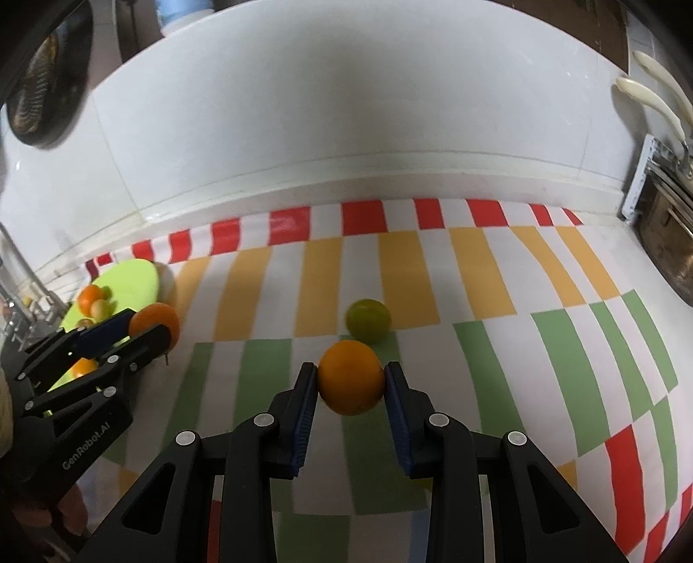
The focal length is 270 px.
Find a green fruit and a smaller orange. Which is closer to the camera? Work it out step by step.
Green fruit: at (368, 319), depth: about 15.8 cm
Smaller orange: at (351, 377), depth: about 10.5 cm
Compare the depths: 10.5 < 15.8
Closer: smaller orange
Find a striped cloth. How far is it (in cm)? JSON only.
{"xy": [542, 347], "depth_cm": 15.1}
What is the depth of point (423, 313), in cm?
18.2
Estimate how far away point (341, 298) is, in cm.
19.8
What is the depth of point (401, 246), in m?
0.23
